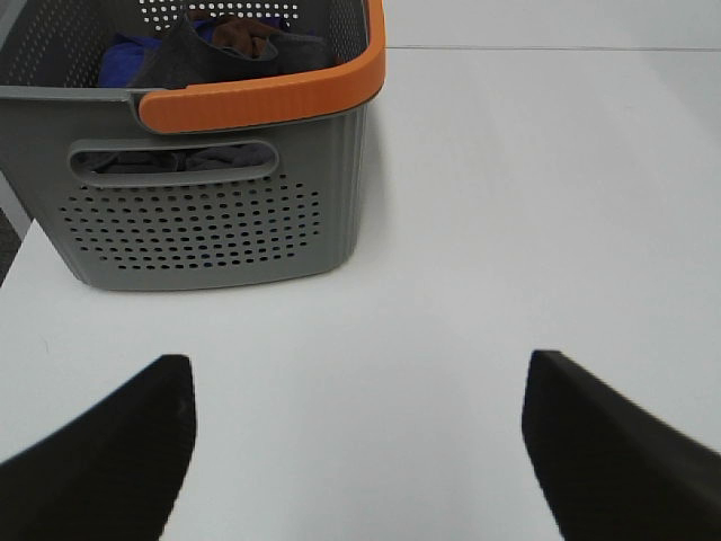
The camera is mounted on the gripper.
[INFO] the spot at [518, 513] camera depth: 13.4 in
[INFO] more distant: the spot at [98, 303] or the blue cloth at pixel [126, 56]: the blue cloth at pixel [126, 56]
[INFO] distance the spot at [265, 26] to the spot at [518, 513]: 19.6 in
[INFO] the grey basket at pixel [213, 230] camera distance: 15.1 in
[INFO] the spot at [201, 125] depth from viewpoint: 12.0 in
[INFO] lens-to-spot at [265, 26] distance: 22.9 in
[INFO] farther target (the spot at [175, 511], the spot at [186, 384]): the spot at [175, 511]
